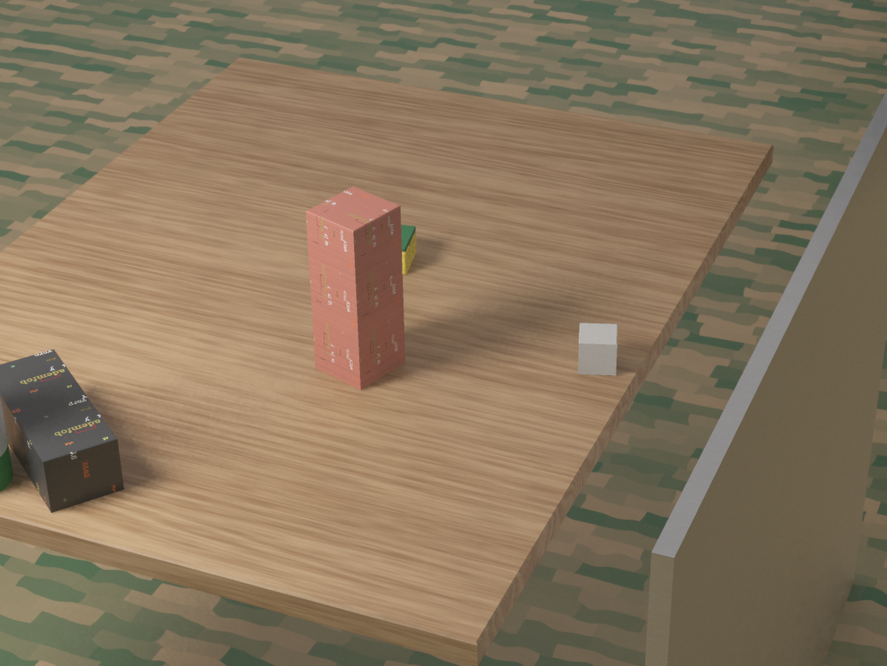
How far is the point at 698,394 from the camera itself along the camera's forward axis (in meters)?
3.354

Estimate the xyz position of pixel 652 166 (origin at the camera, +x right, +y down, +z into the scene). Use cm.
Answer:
(28.2, -22.5, 253.4)

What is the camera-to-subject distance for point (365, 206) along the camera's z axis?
2.025 m

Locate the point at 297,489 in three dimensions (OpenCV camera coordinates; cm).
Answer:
(-15.1, 16.1, 193.5)

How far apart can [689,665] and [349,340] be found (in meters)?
0.552

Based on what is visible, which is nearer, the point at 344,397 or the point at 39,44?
the point at 344,397

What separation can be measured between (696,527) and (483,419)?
44.1 centimetres

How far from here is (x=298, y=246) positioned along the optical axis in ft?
7.758

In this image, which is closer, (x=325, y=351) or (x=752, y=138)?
(x=325, y=351)

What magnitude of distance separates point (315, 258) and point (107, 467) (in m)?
0.324

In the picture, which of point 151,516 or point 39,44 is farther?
point 39,44

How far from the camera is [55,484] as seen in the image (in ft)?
6.210

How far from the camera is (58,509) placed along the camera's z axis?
1.909 metres

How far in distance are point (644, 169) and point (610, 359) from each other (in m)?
0.508

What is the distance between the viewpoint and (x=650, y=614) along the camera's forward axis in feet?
5.306

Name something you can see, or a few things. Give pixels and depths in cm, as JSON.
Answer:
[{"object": "box", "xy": [58, 432], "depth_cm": 191.5}]

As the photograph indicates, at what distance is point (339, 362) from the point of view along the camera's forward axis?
209.1 centimetres

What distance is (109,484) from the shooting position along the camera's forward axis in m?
1.926
